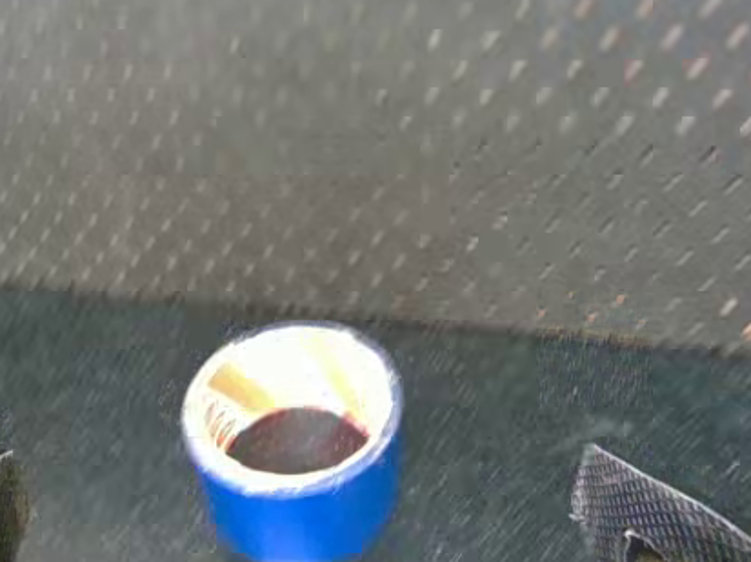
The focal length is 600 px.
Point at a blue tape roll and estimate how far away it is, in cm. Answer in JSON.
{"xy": [300, 521], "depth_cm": 21.1}
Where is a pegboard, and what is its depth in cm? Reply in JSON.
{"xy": [528, 133], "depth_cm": 29.7}
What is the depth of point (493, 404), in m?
0.296
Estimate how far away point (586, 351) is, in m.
0.323
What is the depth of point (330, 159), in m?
0.327
